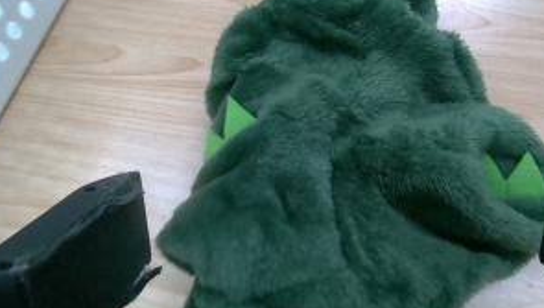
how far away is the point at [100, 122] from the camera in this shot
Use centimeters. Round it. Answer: 23 centimeters.
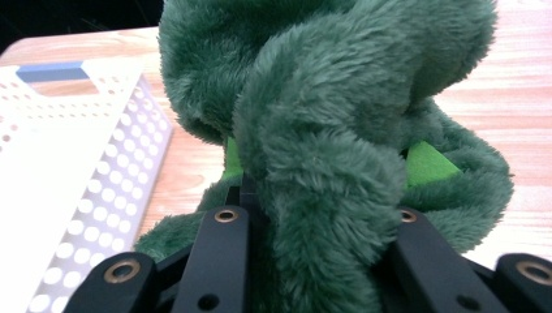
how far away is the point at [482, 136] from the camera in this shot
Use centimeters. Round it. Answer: 24 centimeters.
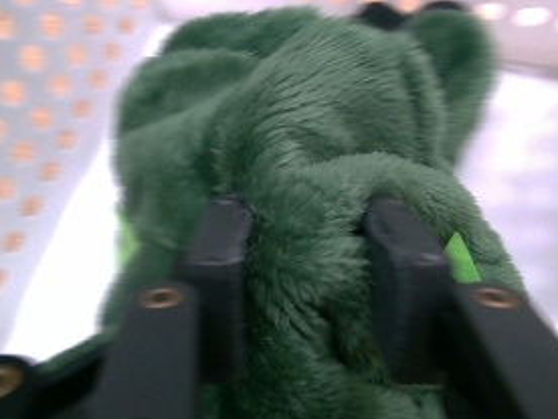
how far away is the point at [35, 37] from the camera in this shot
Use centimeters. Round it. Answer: 15 centimeters.
